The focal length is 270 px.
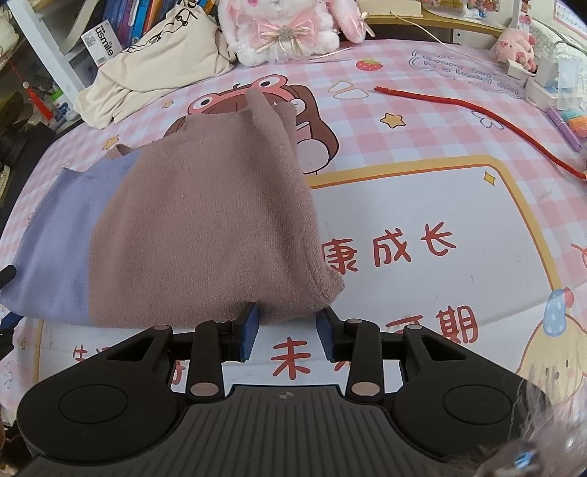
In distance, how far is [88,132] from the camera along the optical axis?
417 mm

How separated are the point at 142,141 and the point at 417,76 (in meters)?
0.38

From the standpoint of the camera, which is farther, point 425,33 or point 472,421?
point 425,33

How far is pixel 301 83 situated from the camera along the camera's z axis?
307 millimetres

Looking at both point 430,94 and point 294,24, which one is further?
point 294,24

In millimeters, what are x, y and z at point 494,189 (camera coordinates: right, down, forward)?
(181, -46, 180)

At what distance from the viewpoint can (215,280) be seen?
0.15 metres

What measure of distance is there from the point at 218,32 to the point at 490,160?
0.44 metres

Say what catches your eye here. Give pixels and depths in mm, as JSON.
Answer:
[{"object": "sweater", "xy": [206, 228], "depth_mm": 166}]

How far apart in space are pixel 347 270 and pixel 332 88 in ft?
0.76

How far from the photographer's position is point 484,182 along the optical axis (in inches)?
7.30

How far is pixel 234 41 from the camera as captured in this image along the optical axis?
0.33 metres

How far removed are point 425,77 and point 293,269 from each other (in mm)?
322

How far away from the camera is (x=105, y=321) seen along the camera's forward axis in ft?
0.52

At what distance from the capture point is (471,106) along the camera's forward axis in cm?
23.0

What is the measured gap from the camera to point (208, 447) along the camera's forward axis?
39 millimetres

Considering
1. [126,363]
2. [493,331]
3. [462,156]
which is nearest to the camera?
[126,363]

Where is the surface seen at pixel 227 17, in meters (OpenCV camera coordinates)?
(-0.083, -0.336, 0.296)
